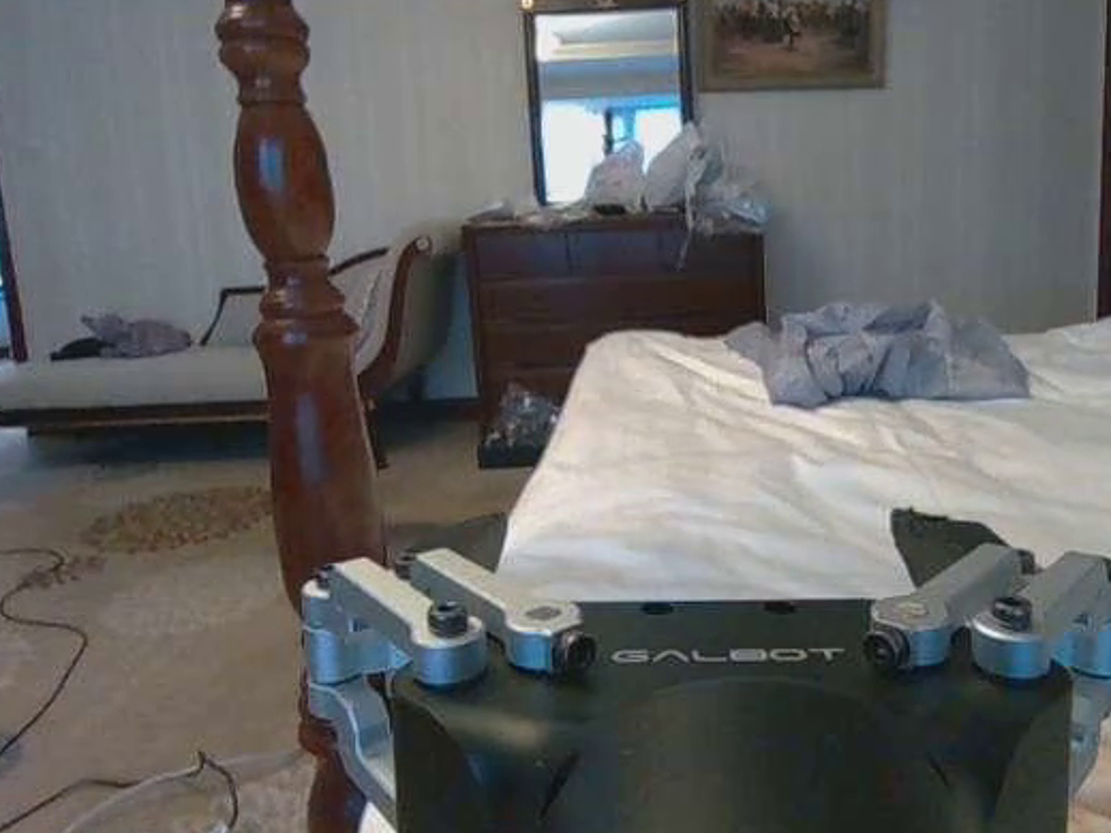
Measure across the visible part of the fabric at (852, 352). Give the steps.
Actual span ~ 51.5 cm
Edges: (746, 357), (1007, 347)
Apparent span = sqrt((1007 - 746)**2 + (357 - 347)**2) = 261 px
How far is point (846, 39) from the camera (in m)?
3.638
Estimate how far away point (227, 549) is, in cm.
241.0
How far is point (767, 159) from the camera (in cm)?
371.5
